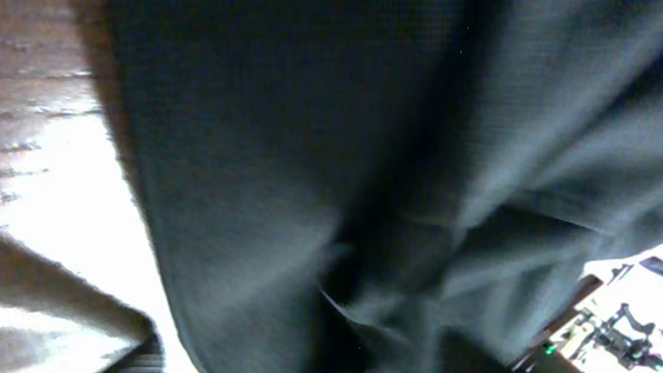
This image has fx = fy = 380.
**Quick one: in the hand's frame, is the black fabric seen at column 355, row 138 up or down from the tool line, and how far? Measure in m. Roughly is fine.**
up by 0.05

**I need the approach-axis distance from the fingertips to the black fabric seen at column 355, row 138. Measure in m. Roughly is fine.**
0.01

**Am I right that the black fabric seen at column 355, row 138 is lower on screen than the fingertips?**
no

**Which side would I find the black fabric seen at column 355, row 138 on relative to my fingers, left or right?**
right

